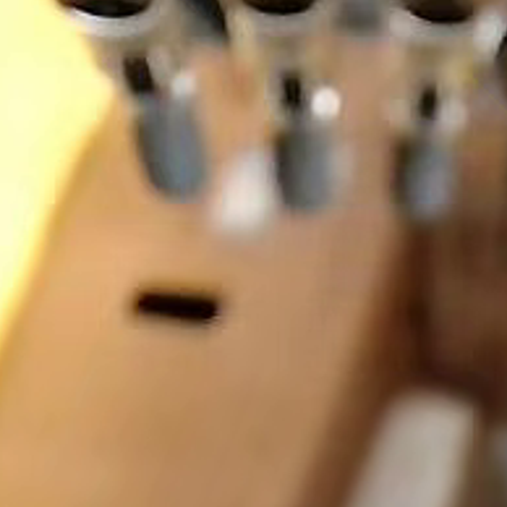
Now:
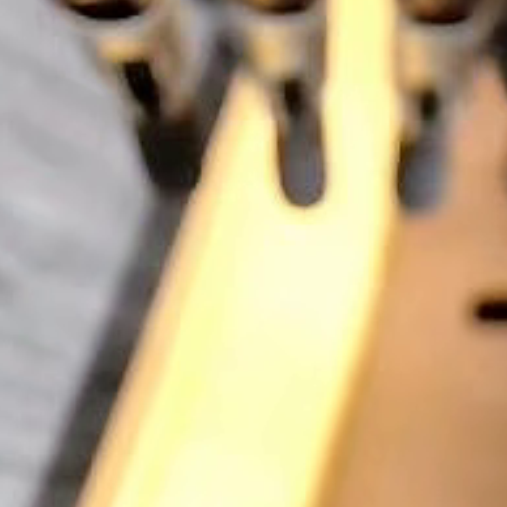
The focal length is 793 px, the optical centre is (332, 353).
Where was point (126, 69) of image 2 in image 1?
on the gripper
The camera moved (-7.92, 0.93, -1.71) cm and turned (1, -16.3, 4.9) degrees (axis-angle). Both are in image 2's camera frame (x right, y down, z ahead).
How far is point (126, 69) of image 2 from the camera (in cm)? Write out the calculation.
In image 1: it moves with the camera, so can't triangulate
Depth by eye ≈ 13.4 cm
